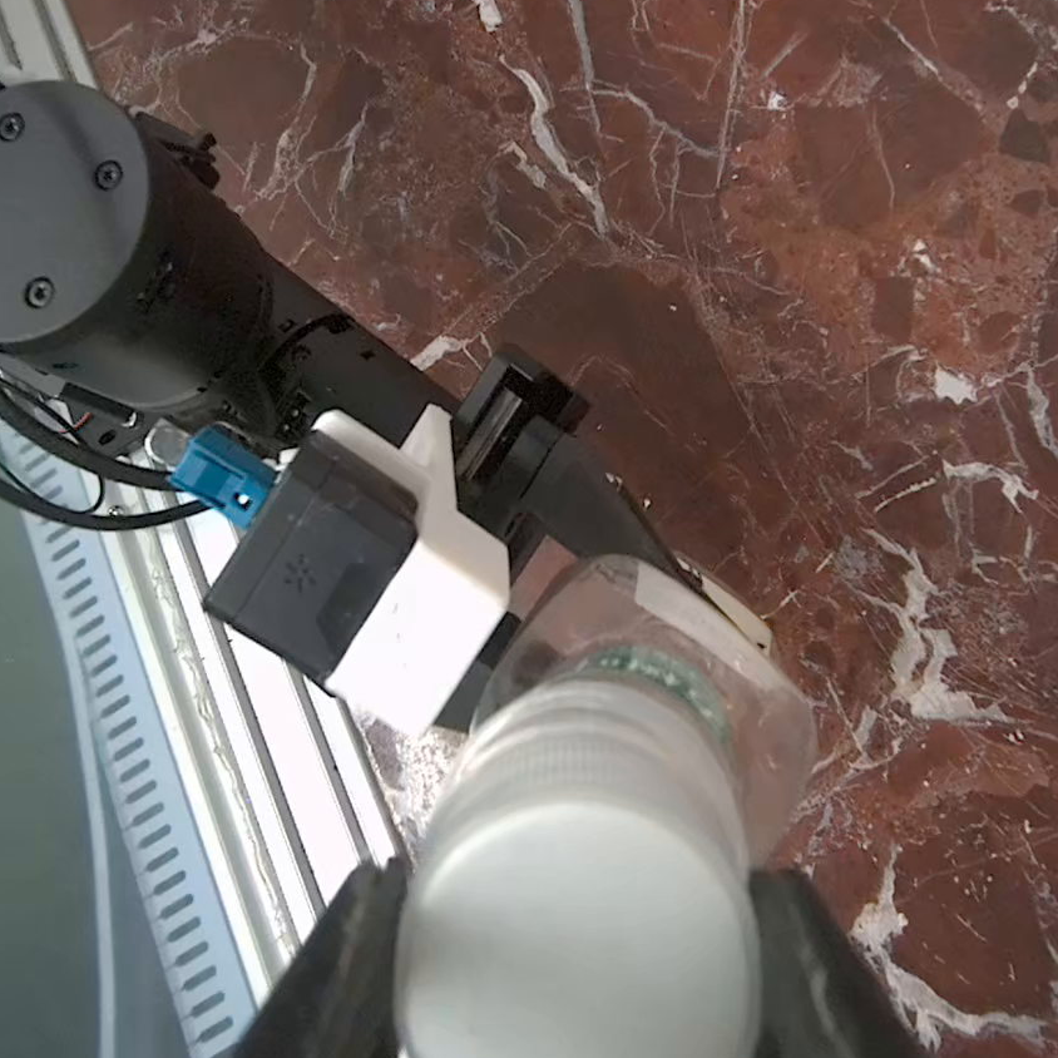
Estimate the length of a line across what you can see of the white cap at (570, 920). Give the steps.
Real span: about 3.4 cm
Edges: (404, 920), (752, 920)
Span in the image = 752 - 404 = 348 px
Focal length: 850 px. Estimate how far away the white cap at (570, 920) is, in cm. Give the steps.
Distance = focal length * real span / span in the image = 850 * 3.4 / 348 = 8.3 cm
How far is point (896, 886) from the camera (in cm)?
36.9
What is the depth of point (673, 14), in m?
0.490
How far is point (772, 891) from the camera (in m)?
0.087
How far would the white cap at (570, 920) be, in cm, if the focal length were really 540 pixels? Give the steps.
Distance = focal length * real span / span in the image = 540 * 3.4 / 348 = 5.3 cm
